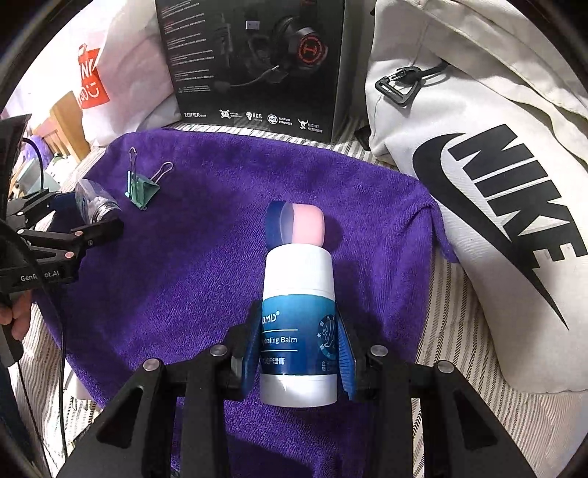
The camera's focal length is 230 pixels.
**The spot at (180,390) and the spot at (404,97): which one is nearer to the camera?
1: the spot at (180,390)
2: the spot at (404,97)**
1

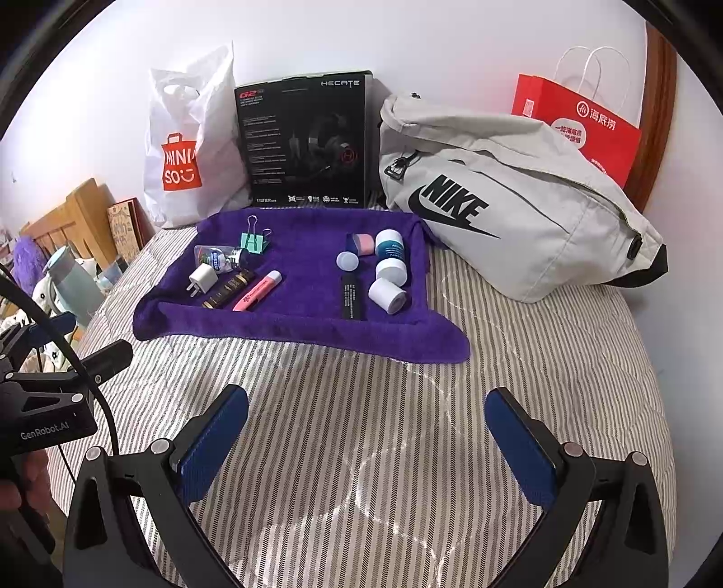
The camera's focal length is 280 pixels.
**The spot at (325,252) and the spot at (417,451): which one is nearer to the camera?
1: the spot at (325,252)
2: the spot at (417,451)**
2

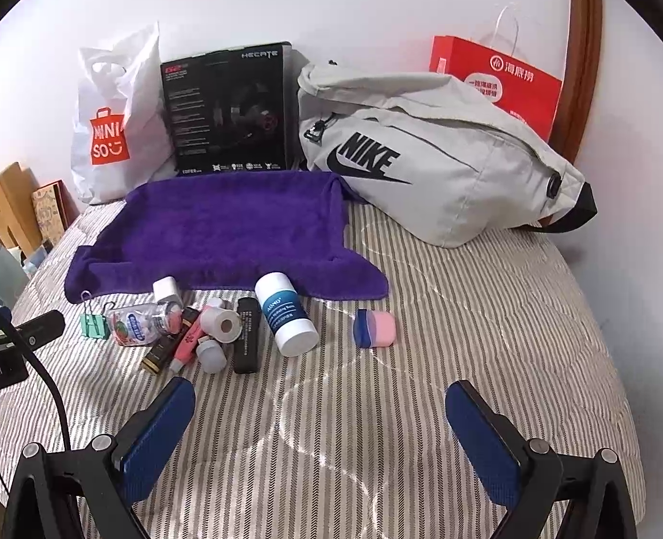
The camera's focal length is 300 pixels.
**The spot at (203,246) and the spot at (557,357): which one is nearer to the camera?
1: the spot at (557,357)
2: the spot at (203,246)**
1

